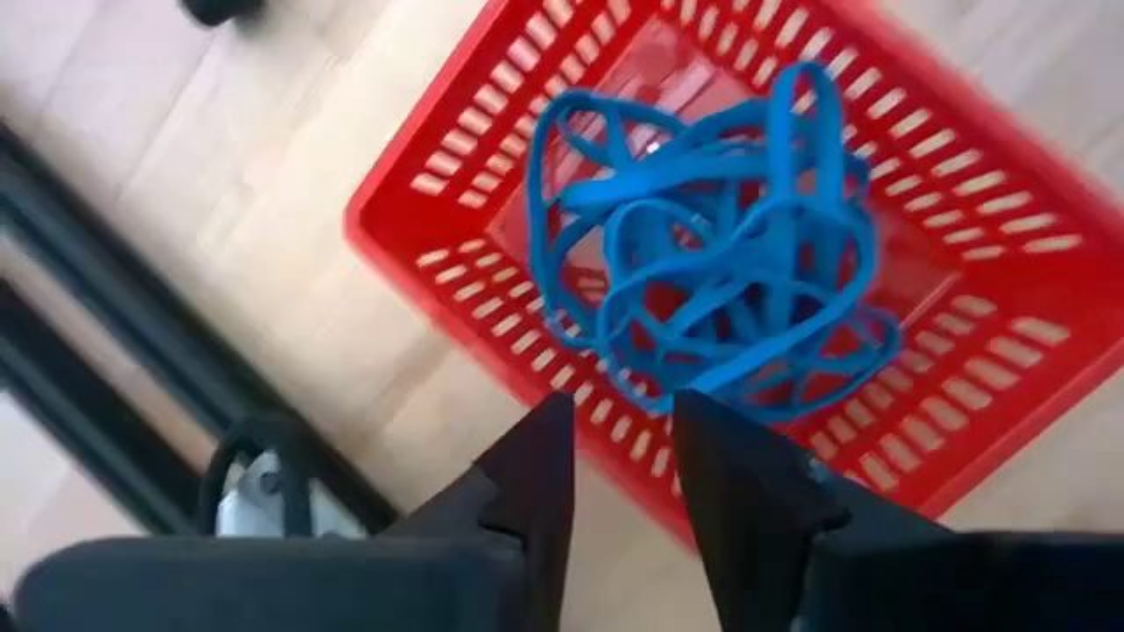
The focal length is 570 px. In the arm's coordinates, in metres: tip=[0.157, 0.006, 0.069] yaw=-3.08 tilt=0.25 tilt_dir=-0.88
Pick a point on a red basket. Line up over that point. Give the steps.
Red basket: pixel (1001, 287)
Where the gripper would land: (631, 360)
Offset right in the picture ≈ 0.097 m
Offset up in the picture ≈ 0.022 m
Picture right, in the arm's axes = (cos(yaw), sin(yaw)) = (cos(-3.08), sin(-3.08)) = (-0.998, -0.062)
Picture up, in the arm's axes = (-sin(yaw), cos(yaw)) = (0.062, -0.998)
Move = offset right × picture right + offset up × picture up = 0.097 × (-0.998, -0.062) + 0.022 × (0.062, -0.998) = (-0.095, -0.028) m
Target = tip + move = (0.157, 0.006) + (-0.095, -0.028) = (0.062, -0.022) m
Distance to move = √((-0.095)² + (-0.028)²) = 0.099 m
Lined up to begin with (within 0.02 m)? 0.099 ≥ 0.02, so no
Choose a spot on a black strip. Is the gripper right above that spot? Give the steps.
Black strip: pixel (64, 394)
Where the gripper would land: (631, 360)
Offset right in the picture ≈ -0.223 m
Offset up in the picture ≈ -0.025 m
Picture right, in the arm's axes = (cos(yaw), sin(yaw)) = (cos(-3.08), sin(-3.08)) = (-0.998, -0.062)
Picture up, in the arm's axes = (-sin(yaw), cos(yaw)) = (0.062, -0.998)
Move = offset right × picture right + offset up × picture up = -0.223 × (-0.998, -0.062) + (-0.025) × (0.062, -0.998) = (0.221, 0.039) m
Target = tip + move = (0.157, 0.006) + (0.221, 0.039) = (0.378, 0.045) m
Distance to move = √(0.221² + 0.039²) = 0.224 m
Lined up (within 0.02 m)? 0.224 ≥ 0.02, so no
